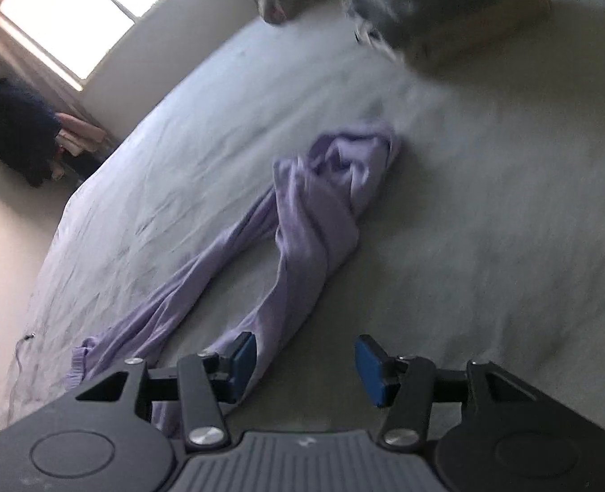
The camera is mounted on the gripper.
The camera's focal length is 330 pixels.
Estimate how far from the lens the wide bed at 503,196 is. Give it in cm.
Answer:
Looking through the camera, the wide bed at 503,196 is about 16.3 centimetres away.
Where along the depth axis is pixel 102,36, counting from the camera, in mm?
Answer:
The distance between the lens and pixel 102,36 is 1796 millimetres.
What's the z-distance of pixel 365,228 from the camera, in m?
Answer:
Pixel 365,228 appears at a camera distance of 0.212 metres.
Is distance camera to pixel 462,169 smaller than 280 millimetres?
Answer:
yes
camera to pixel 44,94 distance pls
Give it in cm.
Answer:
Pixel 44,94 lies at roughly 174.9 centimetres from the camera.
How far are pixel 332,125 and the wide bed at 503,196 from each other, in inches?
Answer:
The distance separating pixel 332,125 and the wide bed at 503,196 is roughly 7.5 inches.
